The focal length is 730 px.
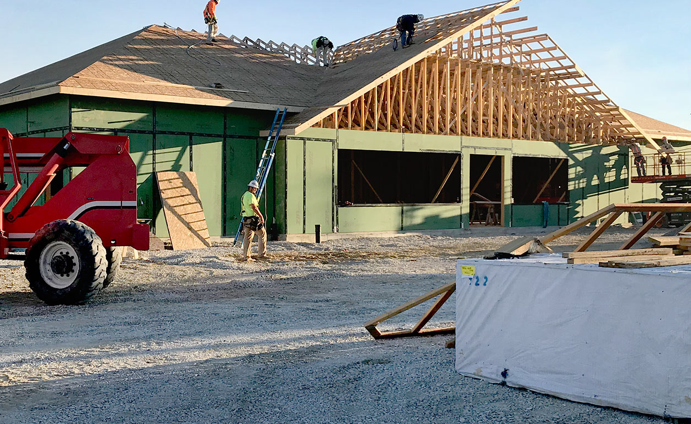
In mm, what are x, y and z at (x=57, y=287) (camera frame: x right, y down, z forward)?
(-4213, 1110, 10548)

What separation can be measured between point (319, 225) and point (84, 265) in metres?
10.5

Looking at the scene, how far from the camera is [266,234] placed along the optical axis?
17624 millimetres

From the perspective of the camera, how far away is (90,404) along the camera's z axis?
233 inches

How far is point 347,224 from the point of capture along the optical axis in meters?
21.9

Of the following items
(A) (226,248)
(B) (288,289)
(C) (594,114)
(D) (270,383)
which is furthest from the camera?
(C) (594,114)

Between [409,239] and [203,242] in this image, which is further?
[409,239]

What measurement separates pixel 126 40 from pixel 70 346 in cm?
1722

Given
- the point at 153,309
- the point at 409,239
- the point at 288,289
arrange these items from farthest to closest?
1. the point at 409,239
2. the point at 288,289
3. the point at 153,309

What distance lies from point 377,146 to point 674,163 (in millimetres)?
16741

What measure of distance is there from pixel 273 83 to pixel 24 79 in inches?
317

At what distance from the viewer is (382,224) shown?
22846 mm

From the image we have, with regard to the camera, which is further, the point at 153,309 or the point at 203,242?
the point at 203,242

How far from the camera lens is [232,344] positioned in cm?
813

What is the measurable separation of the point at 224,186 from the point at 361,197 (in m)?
9.48

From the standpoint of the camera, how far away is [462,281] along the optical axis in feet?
23.2

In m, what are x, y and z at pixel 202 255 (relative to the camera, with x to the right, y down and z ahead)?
(-3.22, 0.97, 16.33)

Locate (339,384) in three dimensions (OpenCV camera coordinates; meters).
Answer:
(-0.06, 1.54, 6.56)

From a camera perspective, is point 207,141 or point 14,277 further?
point 207,141

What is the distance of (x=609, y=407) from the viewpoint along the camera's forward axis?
5.88 meters

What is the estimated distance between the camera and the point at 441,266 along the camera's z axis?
1593 cm

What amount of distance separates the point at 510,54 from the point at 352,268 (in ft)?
43.3

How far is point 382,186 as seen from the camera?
2942 centimetres
